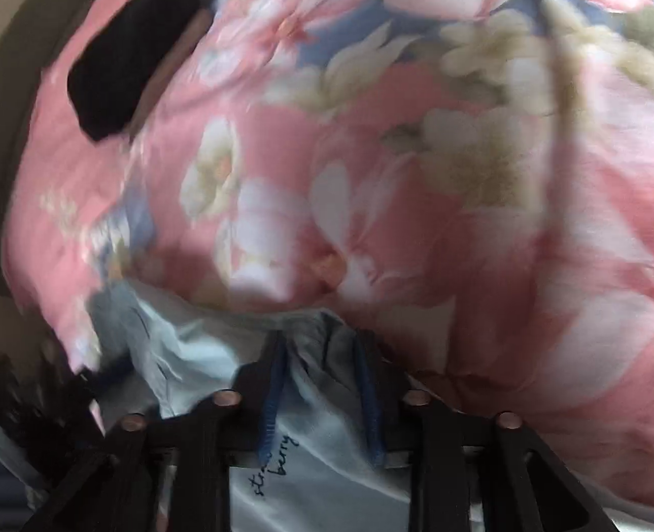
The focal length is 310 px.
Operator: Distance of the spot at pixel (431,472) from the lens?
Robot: I'd estimate 5.4 centimeters.
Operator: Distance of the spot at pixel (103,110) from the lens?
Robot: I'd estimate 29.9 centimeters.
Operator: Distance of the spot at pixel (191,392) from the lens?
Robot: I'd estimate 13.7 centimeters.
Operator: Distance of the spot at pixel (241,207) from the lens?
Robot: I'd estimate 16.0 centimeters.
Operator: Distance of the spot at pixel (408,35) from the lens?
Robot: I'd estimate 11.3 centimeters.
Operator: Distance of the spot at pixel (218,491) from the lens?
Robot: I'd estimate 4.9 centimeters.
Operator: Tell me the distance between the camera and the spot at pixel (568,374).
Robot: The camera is 6.9 centimeters from the spot at pixel (568,374).
